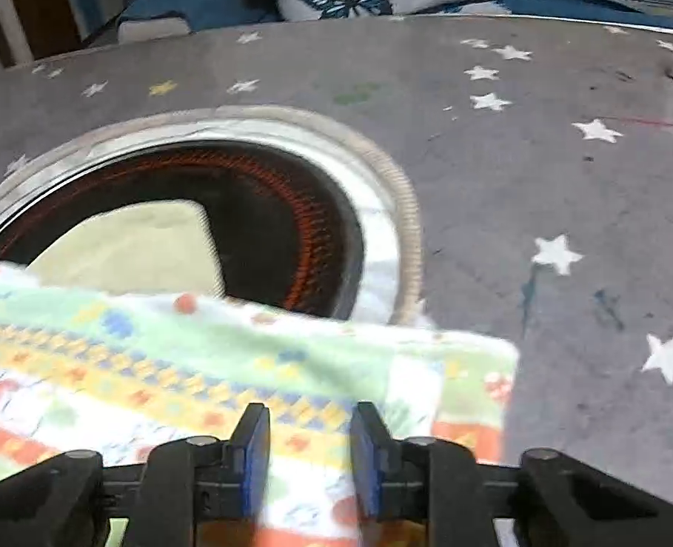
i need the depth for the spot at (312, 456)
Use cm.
Around 16.7 cm.
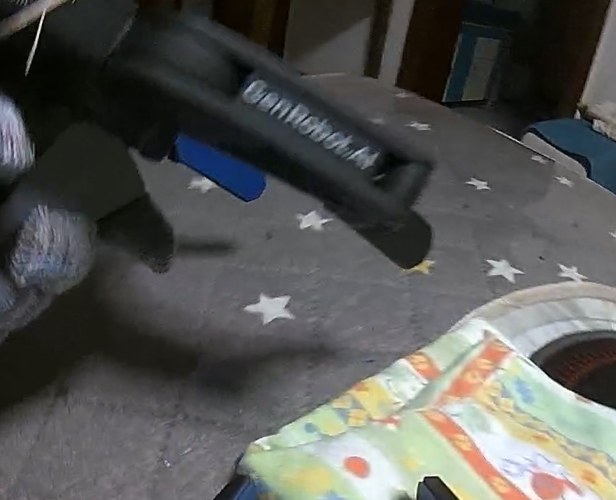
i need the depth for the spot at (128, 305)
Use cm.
Around 26.6 cm.
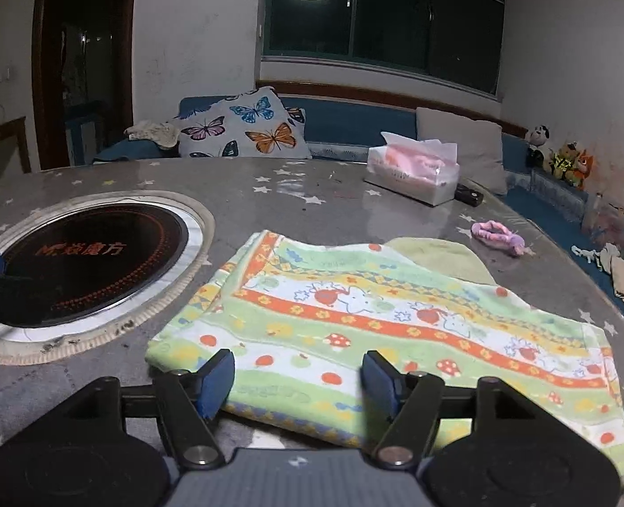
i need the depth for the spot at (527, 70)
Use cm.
Around 197.8 cm.
